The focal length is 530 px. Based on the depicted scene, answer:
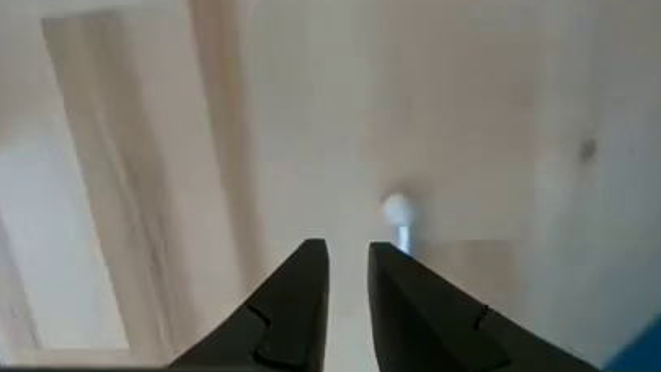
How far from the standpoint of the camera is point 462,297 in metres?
0.078

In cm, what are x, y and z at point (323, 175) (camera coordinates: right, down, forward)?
(-0.2, -0.3, 15.0)

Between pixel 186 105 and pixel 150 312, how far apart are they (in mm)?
74

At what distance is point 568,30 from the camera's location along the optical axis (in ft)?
0.426

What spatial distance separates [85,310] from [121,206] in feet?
0.146

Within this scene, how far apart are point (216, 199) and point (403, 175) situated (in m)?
0.055

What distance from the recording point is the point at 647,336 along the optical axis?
16.0 cm

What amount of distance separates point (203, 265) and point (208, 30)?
7.2 cm

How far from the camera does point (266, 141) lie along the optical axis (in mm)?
148

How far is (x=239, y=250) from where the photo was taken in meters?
0.162

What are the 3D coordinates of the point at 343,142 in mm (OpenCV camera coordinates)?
(3, -12, 146)

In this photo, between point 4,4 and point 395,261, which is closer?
point 395,261

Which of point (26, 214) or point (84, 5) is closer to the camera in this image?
point (84, 5)

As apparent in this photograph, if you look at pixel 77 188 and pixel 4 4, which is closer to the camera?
pixel 4 4

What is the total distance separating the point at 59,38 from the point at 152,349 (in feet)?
0.348

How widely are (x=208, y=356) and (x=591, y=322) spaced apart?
0.136 metres

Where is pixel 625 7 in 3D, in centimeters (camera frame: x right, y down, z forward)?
(6.9, -4.2, 12.7)

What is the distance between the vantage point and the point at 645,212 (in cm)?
14.6

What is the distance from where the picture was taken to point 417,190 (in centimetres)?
14.9

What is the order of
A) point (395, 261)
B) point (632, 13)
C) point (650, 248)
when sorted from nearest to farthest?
1. point (395, 261)
2. point (632, 13)
3. point (650, 248)

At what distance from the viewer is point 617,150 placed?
14.0 centimetres

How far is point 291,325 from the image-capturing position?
0.226ft

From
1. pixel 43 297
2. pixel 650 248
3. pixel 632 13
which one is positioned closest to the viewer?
pixel 632 13
